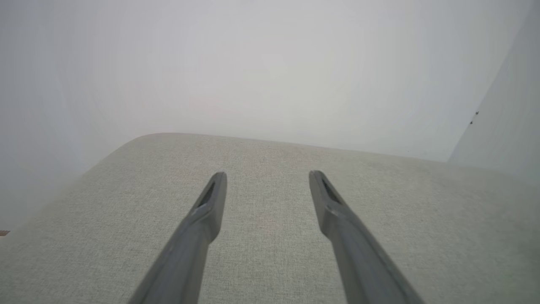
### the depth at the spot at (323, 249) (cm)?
Approx. 25.4 centimeters

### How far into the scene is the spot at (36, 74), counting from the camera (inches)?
Approx. 22.0 inches

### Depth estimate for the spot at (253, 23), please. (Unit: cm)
Approx. 55.2 centimeters

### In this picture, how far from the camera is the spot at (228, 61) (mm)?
Approx. 597 millimeters

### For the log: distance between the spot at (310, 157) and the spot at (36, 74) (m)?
Approx. 0.785 meters

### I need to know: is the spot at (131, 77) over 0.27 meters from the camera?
Yes

